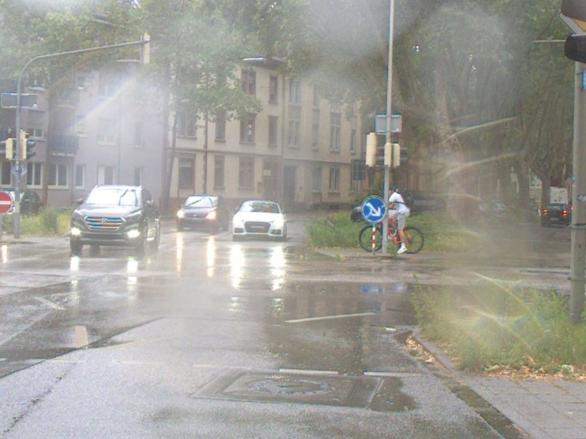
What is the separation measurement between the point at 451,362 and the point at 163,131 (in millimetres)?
63889

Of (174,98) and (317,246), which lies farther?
(174,98)

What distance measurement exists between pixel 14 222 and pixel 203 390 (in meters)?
22.6

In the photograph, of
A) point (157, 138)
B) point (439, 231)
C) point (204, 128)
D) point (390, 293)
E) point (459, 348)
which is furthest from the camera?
point (204, 128)

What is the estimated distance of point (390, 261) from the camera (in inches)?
1091

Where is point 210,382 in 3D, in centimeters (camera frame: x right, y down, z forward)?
(-64, 121, 835)

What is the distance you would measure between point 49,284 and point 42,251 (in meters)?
0.90

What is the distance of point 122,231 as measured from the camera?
85.7 ft

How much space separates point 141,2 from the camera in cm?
6438

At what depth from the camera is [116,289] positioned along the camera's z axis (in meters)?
26.2

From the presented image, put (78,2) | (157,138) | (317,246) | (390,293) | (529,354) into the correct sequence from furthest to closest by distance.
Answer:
(157,138), (78,2), (317,246), (390,293), (529,354)

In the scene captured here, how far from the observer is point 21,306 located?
97.1 feet

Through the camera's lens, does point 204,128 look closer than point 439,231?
No

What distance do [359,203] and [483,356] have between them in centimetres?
1845

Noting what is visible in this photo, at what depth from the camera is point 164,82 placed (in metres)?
66.6

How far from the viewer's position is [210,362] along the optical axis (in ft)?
30.2

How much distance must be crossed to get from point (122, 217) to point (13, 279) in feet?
17.2

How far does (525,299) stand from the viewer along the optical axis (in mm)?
11667

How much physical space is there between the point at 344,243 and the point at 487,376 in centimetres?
2344

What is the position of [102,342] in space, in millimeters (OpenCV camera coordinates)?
(-1768, 1089, 9953)

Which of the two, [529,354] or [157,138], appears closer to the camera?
[529,354]

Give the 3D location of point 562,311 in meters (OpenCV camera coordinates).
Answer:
(2.91, 0.95, 11.80)

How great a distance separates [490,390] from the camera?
27.5 feet
